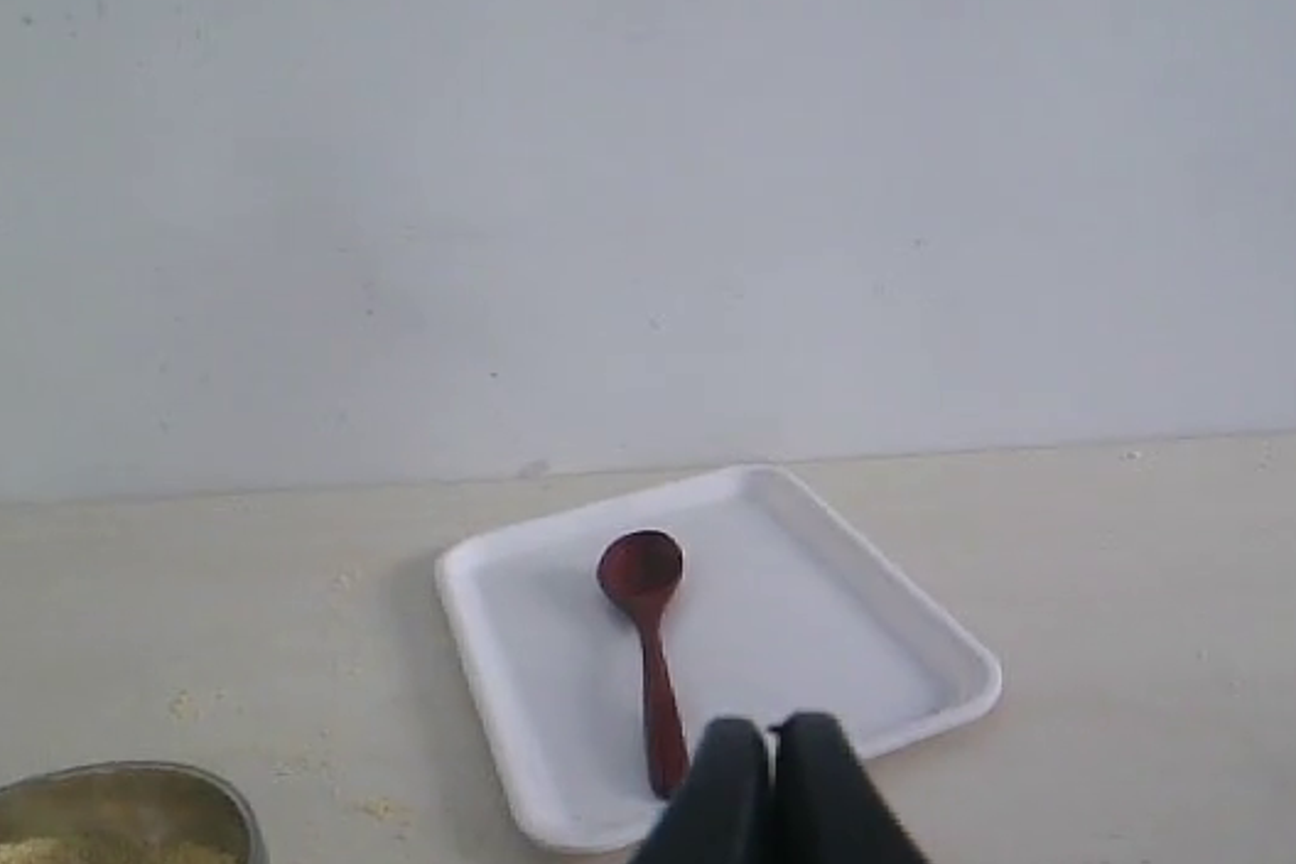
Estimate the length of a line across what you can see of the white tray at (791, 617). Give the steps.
Real size: about 19.4 cm
Edge pixels: (482, 714), (901, 574)
Size in pixels = sqrt((901 - 482)^2 + (714 - 574)^2) = 442 px
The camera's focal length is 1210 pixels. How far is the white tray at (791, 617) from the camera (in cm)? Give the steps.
Depth = focal length * real size / size in pixels = 1210 * 19.4 / 442 = 53.1 cm
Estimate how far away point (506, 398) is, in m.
0.700
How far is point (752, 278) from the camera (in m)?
0.657
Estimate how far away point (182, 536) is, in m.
0.696
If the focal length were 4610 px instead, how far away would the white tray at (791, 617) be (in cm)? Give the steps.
Depth = focal length * real size / size in pixels = 4610 * 19.4 / 442 = 202.3 cm
